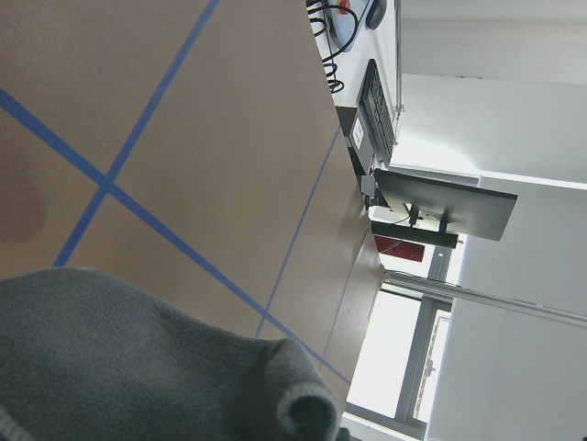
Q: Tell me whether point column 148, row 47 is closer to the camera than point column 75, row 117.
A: no
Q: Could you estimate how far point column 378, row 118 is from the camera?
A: about 135.5 cm
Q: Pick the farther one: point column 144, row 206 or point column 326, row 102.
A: point column 326, row 102
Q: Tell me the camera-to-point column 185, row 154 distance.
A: about 45.0 cm
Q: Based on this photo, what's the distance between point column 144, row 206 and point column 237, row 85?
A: about 19.2 cm
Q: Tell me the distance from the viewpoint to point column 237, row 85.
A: about 50.7 cm
